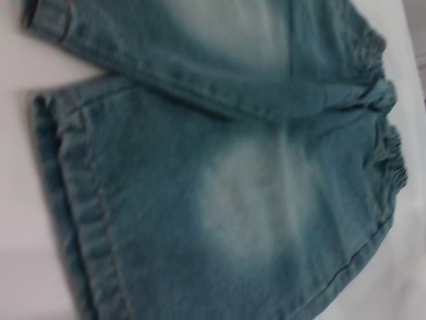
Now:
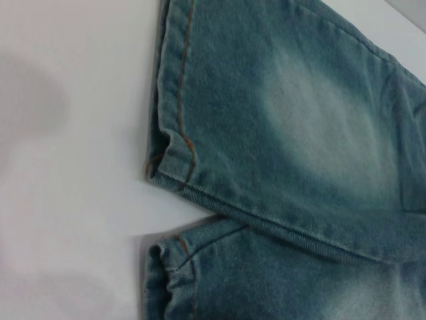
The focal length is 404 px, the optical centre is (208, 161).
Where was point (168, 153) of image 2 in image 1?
[42, 2]
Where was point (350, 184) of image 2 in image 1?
[241, 54]
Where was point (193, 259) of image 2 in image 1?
[82, 110]
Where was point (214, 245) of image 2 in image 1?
[104, 100]
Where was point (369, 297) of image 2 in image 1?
[258, 152]
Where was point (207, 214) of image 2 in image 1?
[94, 71]
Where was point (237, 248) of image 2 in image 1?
[128, 103]
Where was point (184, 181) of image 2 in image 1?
[62, 32]
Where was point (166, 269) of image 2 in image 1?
[54, 117]
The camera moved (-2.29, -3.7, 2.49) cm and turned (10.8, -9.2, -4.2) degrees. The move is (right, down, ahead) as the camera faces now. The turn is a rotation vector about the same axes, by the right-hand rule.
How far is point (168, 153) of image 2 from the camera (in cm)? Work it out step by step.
Match in image 1: (42, 2)
Lens distortion: small
With the camera's turn undone = (42, 2) rotated by (-10.8, 9.2, 4.2) degrees = (129, 82)
Shift in y = 82 - 153 = -71 px
Pixels from centre = 82 - 161 = -79 px
Depth = (focal length × move down - pixels from centre × move ahead) / shift = (404 × (-3.7) - (-79) × 2.49) / (-71) = (-1494.8 - (-196.71)) / (-71) = -1298.09 / (-71) = 18.3 cm
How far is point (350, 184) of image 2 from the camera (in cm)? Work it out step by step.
Match in image 1: (241, 54)
Lens distortion: small
With the camera's turn undone = (241, 54) rotated by (-10.8, 9.2, 4.2) degrees = (311, 136)
Shift in y = 136 - 184 = -48 px
Pixels from centre = 136 - 161 = -25 px
Depth = (focal length × move down - pixels from centre × move ahead) / shift = (404 × (-3.7) - (-25) × 2.49) / (-48) = (-1494.8 - (-62.25)) / (-48) = -1432.55 / (-48) = 29.8 cm
